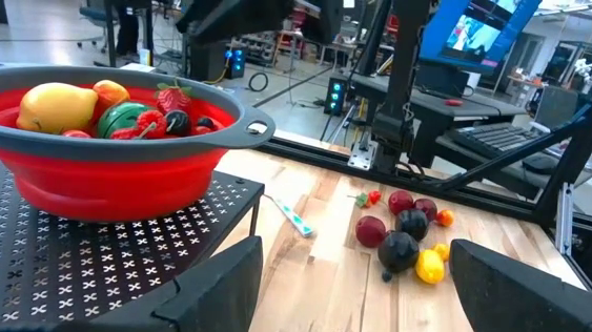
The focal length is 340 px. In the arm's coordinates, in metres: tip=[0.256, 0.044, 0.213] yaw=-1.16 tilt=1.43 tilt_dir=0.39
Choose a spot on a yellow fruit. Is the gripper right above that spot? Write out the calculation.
Yellow fruit: pixel (56, 104)
Going straight down, the gripper lands: below the image
Gap right in the image: about -0.220 m
Gap up in the image: about 0.174 m
Image right, in the arm's axes = (cos(yaw), sin(yaw)) = (cos(-1.16), sin(-1.16)) = (0.399, -0.917)
Image up, in the arm's axes = (-sin(yaw), cos(yaw)) = (0.917, 0.399)
Move = gap right * image right + gap up * image up = -0.220 * (0.399, -0.917) + 0.174 * (0.917, 0.399) = (0.072, 0.271) m
Goal = tip + move = (0.256, 0.044) + (0.072, 0.271) = (0.328, 0.315) m
Length of the move = sqrt(0.072^2 + 0.271^2) = 0.280 m
Lined up (within 0.02 m)? 0.280 >= 0.02, so no
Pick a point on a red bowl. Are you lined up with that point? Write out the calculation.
Red bowl: pixel (94, 180)
Going straight down, the gripper lands: below the image
Gap right in the image: about -0.143 m
Gap up in the image: about 0.092 m
Image right, in the arm's axes = (cos(yaw), sin(yaw)) = (cos(-1.16), sin(-1.16)) = (0.399, -0.917)
Image up, in the arm's axes = (-sin(yaw), cos(yaw)) = (0.917, 0.399)
Move = gap right * image right + gap up * image up = -0.143 * (0.399, -0.917) + 0.092 * (0.917, 0.399) = (0.027, 0.168) m
Goal = tip + move = (0.256, 0.044) + (0.027, 0.168) = (0.283, 0.212) m
Length of the move = sqrt(0.027^2 + 0.168^2) = 0.170 m
Lined up (within 0.02 m)? 0.170 >= 0.02, so no
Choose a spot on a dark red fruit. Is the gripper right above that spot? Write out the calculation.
Dark red fruit: pixel (371, 230)
Going straight down, the gripper lands: below the image
Gap right in the image: about 0.100 m
Gap up in the image: about 0.348 m
Image right, in the arm's axes = (cos(yaw), sin(yaw)) = (cos(-1.16), sin(-1.16)) = (0.399, -0.917)
Image up, in the arm's axes = (-sin(yaw), cos(yaw)) = (0.917, 0.399)
Move = gap right * image right + gap up * image up = 0.100 * (0.399, -0.917) + 0.348 * (0.917, 0.399) = (0.359, 0.047) m
Goal = tip + move = (0.256, 0.044) + (0.359, 0.047) = (0.615, 0.091) m
Length of the move = sqrt(0.359^2 + 0.047^2) = 0.362 m
Lined up (within 0.02 m)? 0.362 >= 0.02, so no
